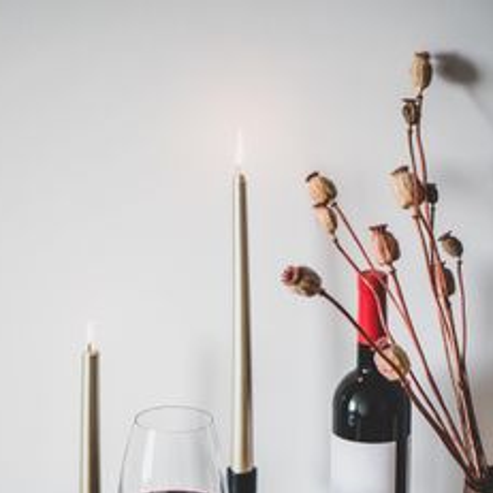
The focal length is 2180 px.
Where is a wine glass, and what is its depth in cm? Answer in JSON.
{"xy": [171, 491], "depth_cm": 196.1}
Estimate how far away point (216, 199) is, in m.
2.118
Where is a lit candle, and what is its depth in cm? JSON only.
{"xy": [240, 329], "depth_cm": 204.2}
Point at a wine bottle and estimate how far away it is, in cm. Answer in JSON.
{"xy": [370, 449], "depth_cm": 199.4}
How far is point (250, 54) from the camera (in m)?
2.077
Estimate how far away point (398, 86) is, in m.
2.081
